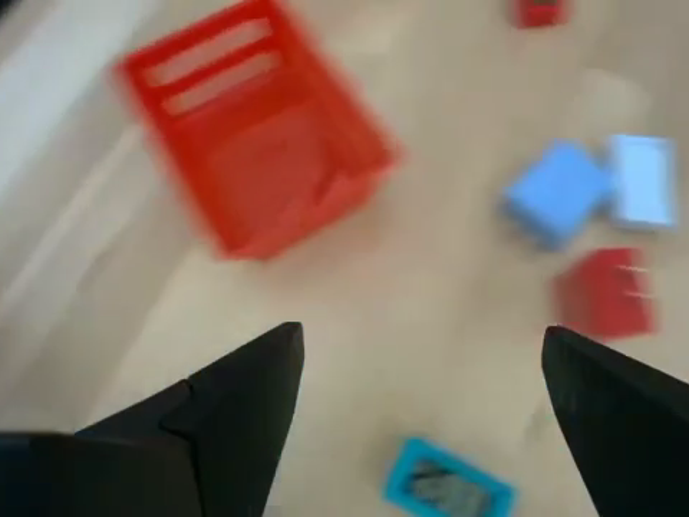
> Report the point-to-point distance between the pale-blue rectangle seen at x=643, y=183 and the red block seen at x=605, y=292.
[1] 108 millimeters
[2] 842 millimeters
[3] 425 millimeters
[4] 214 millimeters
[1] 108 millimeters
> What's the as-the-crow-flies distance from the point at x=106, y=223 to the point at x=434, y=234?
[1] 861 millimeters
[2] 432 millimeters
[3] 217 millimeters
[3] 217 millimeters
> please estimate depth for the red block seen at x=605, y=292
[1] 225 millimeters
[2] 325 millimeters
[3] 155 millimeters
[1] 225 millimeters
> Distance of the pale-blue rectangle seen at x=643, y=183 from the lens?
[1] 285 millimeters
[2] 73 millimeters
[3] 181 millimeters
[4] 115 millimeters
[1] 285 millimeters
> What distance separates the point at x=434, y=234 from the camera?
[1] 186 millimeters
[2] 301 millimeters
[2] 301 millimeters
